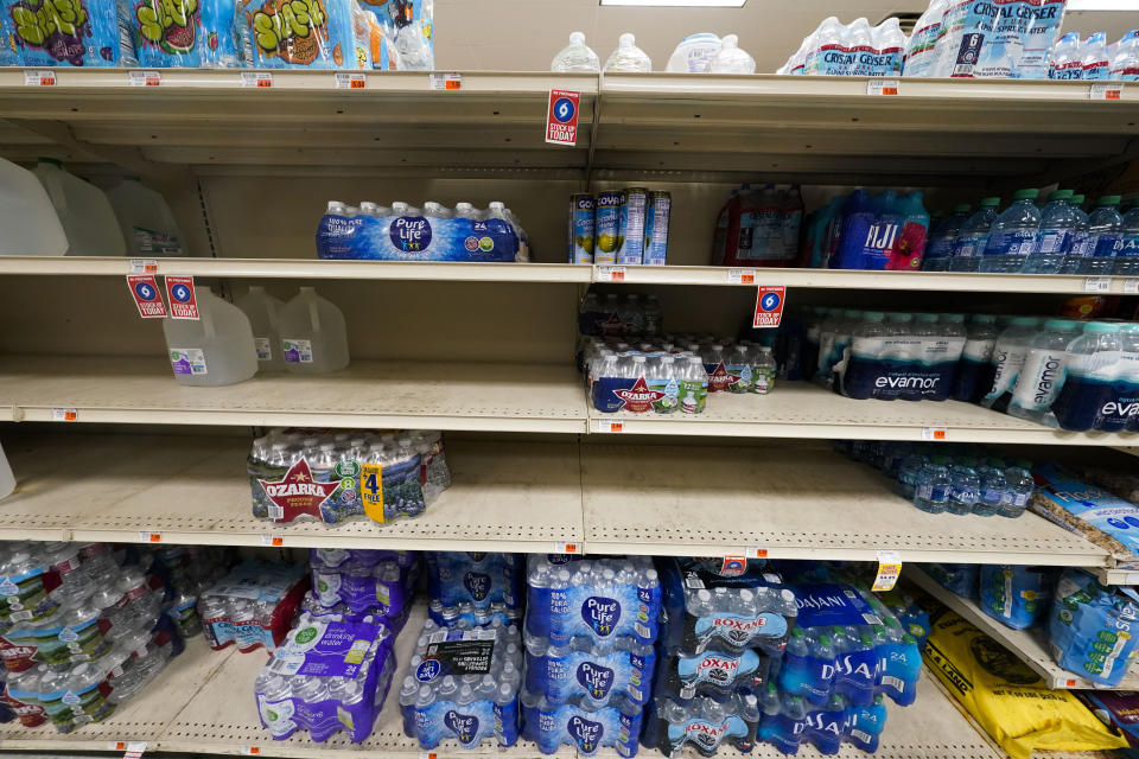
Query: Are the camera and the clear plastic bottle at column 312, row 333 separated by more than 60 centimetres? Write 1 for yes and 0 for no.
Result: 1
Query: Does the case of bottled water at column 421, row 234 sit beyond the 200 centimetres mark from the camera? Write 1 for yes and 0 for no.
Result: 0
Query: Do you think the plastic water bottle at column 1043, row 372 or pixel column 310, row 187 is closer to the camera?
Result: the plastic water bottle at column 1043, row 372
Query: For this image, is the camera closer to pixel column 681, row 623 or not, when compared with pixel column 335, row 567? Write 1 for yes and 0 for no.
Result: 1
